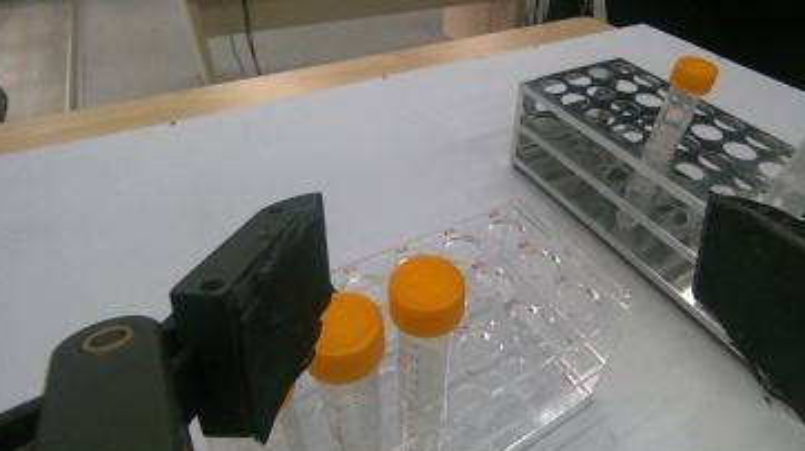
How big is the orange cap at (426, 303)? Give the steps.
Real span ≈ 2.2 cm
Edge pixels: (426, 256), (426, 336)
Apparent span = 336 - 256 = 80 px
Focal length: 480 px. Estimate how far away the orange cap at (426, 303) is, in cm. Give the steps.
Depth = focal length * real span / apparent span = 480 * 2.2 / 80 = 13.2 cm
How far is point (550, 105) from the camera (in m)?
0.323
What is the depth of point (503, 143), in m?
0.414
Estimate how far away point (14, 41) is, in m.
2.176
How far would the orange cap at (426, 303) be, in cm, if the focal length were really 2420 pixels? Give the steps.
Depth = focal length * real span / apparent span = 2420 * 2.2 / 80 = 66.5 cm
